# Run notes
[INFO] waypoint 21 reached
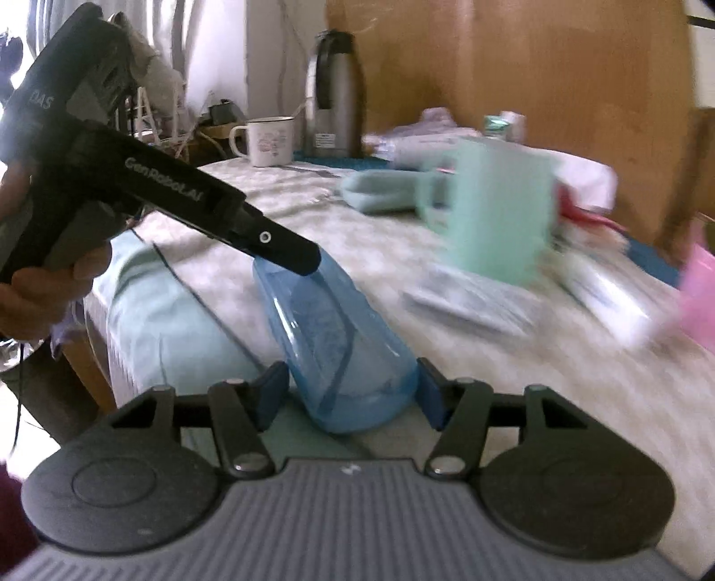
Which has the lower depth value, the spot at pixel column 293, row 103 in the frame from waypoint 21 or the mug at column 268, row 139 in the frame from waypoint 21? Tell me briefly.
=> Should be the mug at column 268, row 139 in the frame from waypoint 21.
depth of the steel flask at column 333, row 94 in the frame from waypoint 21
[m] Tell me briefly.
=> It's 0.533 m away.
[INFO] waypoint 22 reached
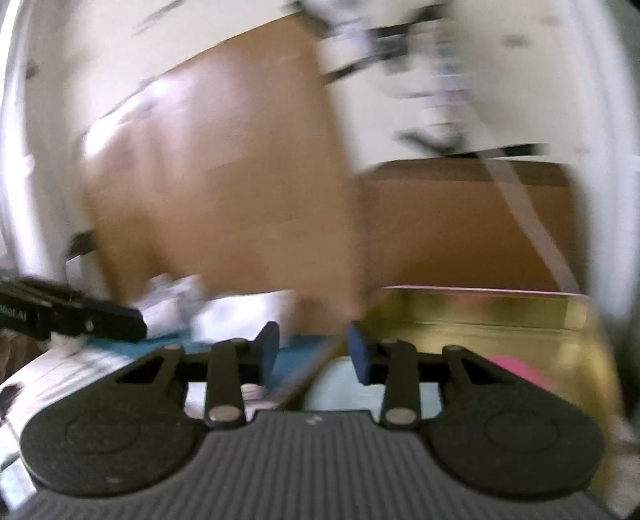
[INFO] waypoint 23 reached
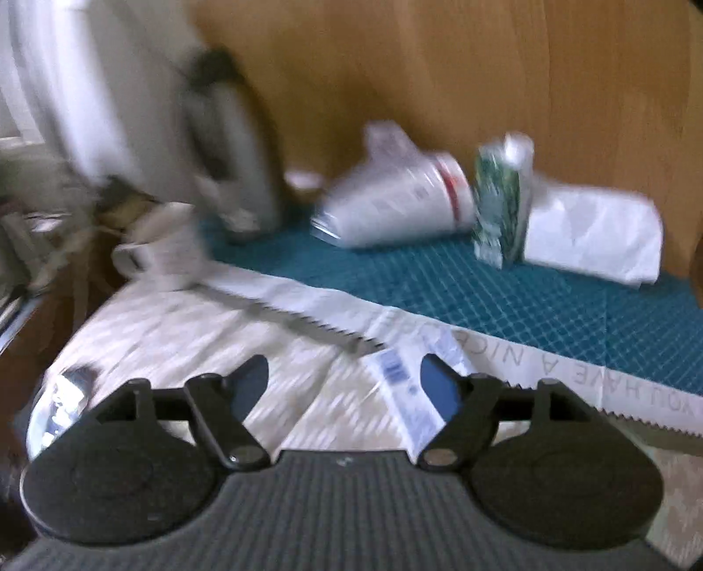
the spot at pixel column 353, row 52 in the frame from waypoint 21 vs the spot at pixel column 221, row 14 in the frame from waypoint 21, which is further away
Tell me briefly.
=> The spot at pixel column 221, row 14 in the frame from waypoint 21 is farther.
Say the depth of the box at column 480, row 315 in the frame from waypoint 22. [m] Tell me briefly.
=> It's 0.373 m away.
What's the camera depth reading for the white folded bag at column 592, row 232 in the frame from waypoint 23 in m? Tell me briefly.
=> I'd estimate 0.223 m.
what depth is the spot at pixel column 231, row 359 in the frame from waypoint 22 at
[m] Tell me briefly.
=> I'd estimate 0.080 m.
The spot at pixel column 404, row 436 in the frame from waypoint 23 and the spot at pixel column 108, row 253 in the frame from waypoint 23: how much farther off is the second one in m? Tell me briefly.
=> Just about 0.293 m.
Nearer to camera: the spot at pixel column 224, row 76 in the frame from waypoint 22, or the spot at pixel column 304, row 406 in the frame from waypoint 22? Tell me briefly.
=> The spot at pixel column 304, row 406 in the frame from waypoint 22 sits closer.
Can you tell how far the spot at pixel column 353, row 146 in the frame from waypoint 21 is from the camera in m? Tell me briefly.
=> Roughly 0.595 m from the viewpoint.
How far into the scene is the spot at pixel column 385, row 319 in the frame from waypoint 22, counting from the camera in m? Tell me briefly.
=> It's 0.456 m away.
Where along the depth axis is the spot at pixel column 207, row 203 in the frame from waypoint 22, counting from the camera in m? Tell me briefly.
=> 0.550 m or so.
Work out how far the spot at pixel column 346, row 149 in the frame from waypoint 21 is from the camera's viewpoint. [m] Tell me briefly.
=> It's roughly 0.590 m from the lens.
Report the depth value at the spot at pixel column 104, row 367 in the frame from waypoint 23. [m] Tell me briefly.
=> About 0.282 m.
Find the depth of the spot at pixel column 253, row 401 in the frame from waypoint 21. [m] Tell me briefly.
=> It's about 0.090 m away.
